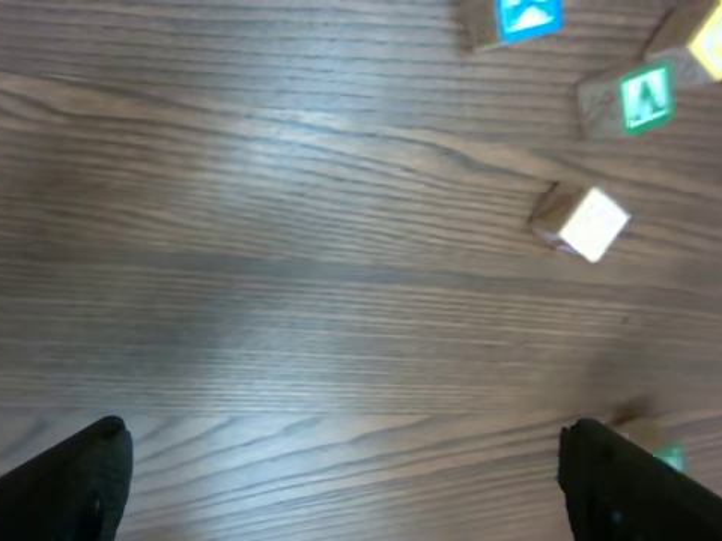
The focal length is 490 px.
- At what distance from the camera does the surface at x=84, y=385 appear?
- about 9.4 inches
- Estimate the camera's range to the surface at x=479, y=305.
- about 11.3 inches
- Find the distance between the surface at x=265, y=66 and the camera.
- about 8.8 inches
